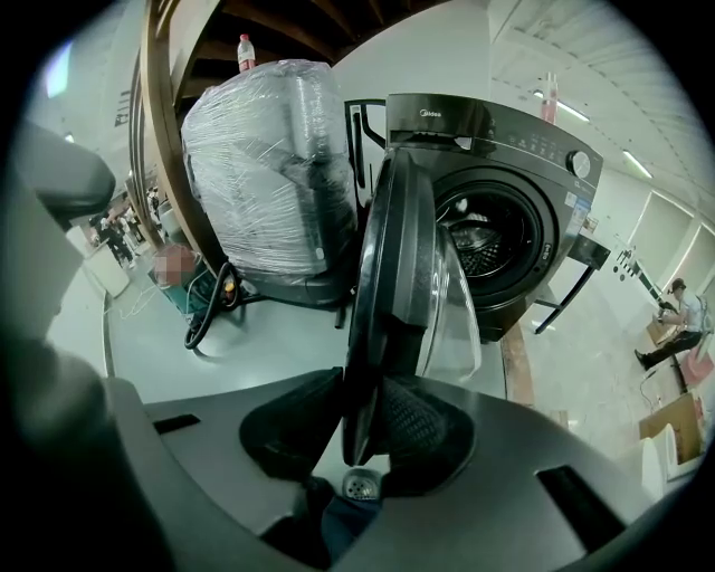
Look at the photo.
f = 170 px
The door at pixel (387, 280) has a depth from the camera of 97mm.
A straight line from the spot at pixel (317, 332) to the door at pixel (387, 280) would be 791mm long.
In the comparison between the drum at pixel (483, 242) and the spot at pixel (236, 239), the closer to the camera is the spot at pixel (236, 239).
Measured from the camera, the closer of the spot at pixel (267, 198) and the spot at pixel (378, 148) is the spot at pixel (267, 198).
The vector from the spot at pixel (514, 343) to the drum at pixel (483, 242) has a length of 570mm.
